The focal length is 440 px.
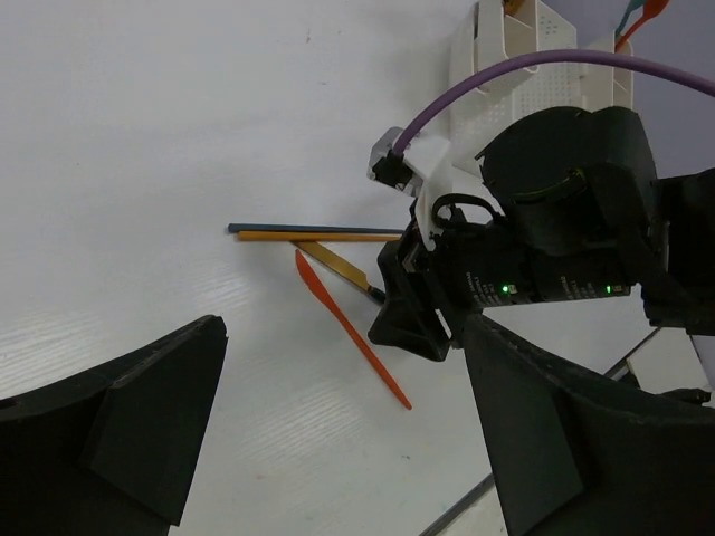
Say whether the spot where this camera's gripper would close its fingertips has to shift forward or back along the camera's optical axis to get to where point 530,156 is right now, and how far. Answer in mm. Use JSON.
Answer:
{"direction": "forward", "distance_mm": 63}

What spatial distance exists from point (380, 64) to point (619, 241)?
1.272 ft

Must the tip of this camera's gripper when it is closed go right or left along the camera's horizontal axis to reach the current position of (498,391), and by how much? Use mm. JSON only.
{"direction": "right", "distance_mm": 42}

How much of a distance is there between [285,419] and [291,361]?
0.159 ft

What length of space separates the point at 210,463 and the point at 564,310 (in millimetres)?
476

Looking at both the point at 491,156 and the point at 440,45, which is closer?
the point at 491,156

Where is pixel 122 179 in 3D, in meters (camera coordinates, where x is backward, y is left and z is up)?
(-0.343, 0.188, 0.075)

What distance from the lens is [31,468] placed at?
0.063 metres

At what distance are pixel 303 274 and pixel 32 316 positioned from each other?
0.204 metres

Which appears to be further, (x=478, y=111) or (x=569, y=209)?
(x=478, y=111)

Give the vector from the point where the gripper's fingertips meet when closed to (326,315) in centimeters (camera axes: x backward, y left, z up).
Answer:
(-25.8, 2.6, -2.2)

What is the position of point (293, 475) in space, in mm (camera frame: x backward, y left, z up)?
(-361, 56, -167)

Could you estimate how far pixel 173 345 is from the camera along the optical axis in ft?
0.366

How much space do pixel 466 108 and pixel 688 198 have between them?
31.6cm

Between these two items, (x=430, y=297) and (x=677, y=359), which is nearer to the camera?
(x=430, y=297)

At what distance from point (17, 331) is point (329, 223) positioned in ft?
0.848

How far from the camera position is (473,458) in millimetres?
458

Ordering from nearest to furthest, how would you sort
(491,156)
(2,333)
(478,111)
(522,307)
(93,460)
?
(93,460) < (491,156) < (2,333) < (478,111) < (522,307)

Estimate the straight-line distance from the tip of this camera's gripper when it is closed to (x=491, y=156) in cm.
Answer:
13.0

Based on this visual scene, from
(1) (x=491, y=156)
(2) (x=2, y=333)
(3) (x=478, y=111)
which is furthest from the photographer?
(3) (x=478, y=111)

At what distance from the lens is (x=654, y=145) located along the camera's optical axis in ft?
2.254

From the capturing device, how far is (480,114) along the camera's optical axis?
0.490 m

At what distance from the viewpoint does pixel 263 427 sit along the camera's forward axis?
1.171 ft

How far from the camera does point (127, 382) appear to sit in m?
0.089

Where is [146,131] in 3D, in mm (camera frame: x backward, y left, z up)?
(-360, 178, 119)

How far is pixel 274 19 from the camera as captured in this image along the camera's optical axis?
448 mm

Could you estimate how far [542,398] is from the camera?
0.283 feet
